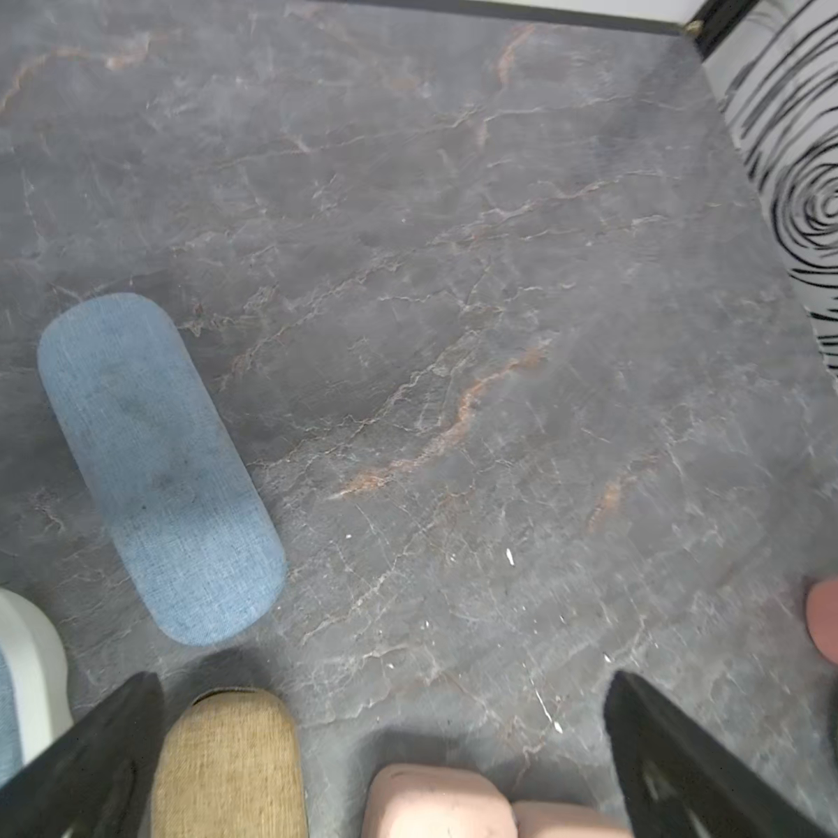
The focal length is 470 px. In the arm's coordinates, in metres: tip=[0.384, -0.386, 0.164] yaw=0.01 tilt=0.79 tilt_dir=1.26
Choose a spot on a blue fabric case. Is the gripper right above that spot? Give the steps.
Blue fabric case: pixel (147, 438)
Spot straight below the gripper: (297, 611)
Gap right in the image ≈ -0.072 m
Gap up in the image ≈ 0.072 m
Image right, in the arm's axes = (cos(yaw), sin(yaw)) = (cos(0.01), sin(0.01)) = (1.000, 0.010)
Image up, in the arm's axes = (-sin(yaw), cos(yaw)) = (-0.010, 1.000)
Move = gap right × image right + gap up × image up = -0.072 × (1.000, 0.010) + 0.072 × (-0.010, 1.000) = (-0.073, 0.071) m
New position = tip + move = (0.384, -0.386) + (-0.073, 0.071) = (0.311, -0.315) m
Length of the move = √((-0.073)² + 0.071²) = 0.102 m
Lined up (within 0.02 m)? 0.102 ≥ 0.02, so no
